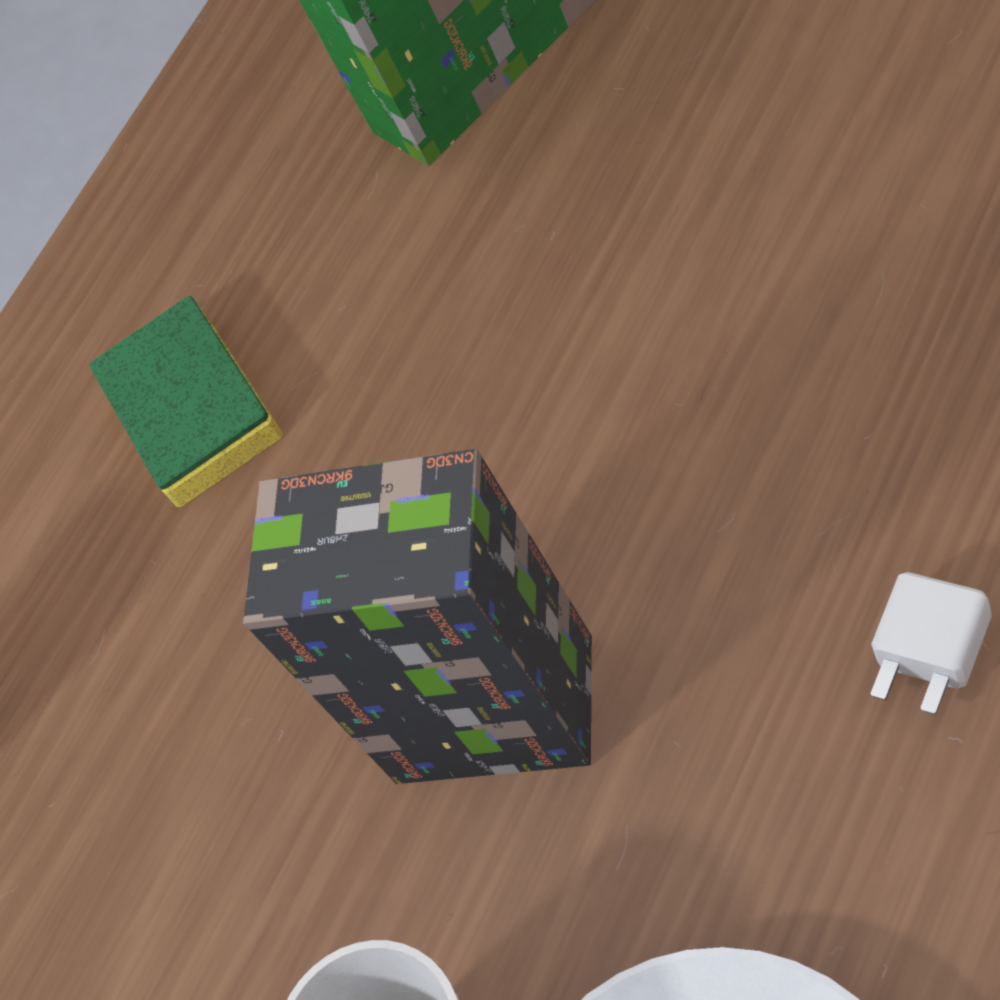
Operator: The plug at (929,636): less than 40cm from camera? Reply YES or NO.
Robot: NO.
Operator: The box at (422,618) and the plug at (929,636): distance, in cm?
Robot: Approx. 22.3cm.
Operator: How far is the spot at pixel (530,592) from where the picture was taken, in cm?
Robot: Approx. 76.4cm.
Operator: Checking: how far is the box at (422,618) from my camera right now, in cm?
Robot: Approx. 70.3cm.
Operator: what is distance between the spot at pixel (376,285) and the spot at pixel (108,215)
Measure in cm.
Robot: Approx. 20.0cm.
